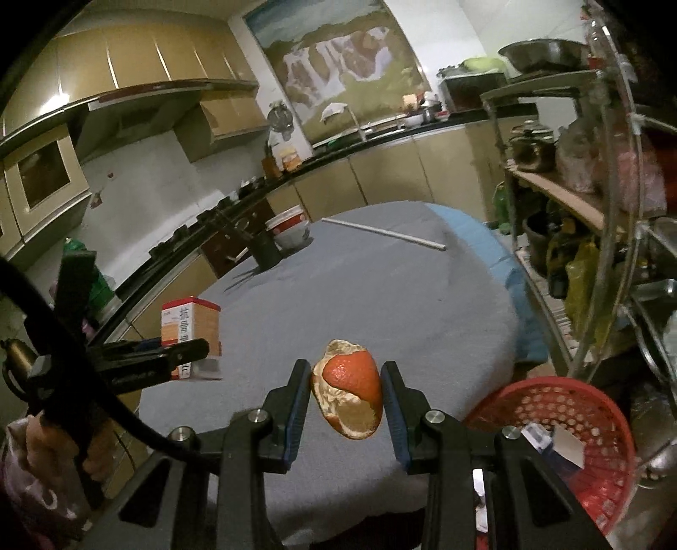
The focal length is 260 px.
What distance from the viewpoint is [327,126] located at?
1.83 meters

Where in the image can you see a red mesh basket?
(562, 423)

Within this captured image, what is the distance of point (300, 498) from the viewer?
192 mm

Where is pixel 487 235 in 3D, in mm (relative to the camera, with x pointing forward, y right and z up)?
(406, 261, 111)

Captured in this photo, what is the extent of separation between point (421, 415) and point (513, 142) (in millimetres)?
965

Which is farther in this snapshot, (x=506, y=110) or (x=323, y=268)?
(x=506, y=110)

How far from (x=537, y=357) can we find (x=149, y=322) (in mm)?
1037

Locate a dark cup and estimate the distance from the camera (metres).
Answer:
(266, 250), 0.691 metres

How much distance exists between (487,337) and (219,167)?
2158 millimetres

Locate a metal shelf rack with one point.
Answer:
(593, 211)

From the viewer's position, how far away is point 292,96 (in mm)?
1698

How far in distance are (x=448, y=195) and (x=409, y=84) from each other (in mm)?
1031

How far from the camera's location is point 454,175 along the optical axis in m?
1.35

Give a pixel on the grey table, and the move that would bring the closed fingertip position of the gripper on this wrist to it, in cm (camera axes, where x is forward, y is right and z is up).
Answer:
(381, 296), offset (27.1, 5.8, 3.8)

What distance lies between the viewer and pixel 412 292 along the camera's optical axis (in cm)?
37.4

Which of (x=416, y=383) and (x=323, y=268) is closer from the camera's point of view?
(x=416, y=383)

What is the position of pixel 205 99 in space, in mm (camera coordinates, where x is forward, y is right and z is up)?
(1194, -934, 1356)

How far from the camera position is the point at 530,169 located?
616mm

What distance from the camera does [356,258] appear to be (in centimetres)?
53.6

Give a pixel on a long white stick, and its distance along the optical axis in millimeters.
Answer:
(381,232), 592 millimeters

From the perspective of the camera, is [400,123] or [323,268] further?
[400,123]

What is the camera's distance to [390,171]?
145.0cm
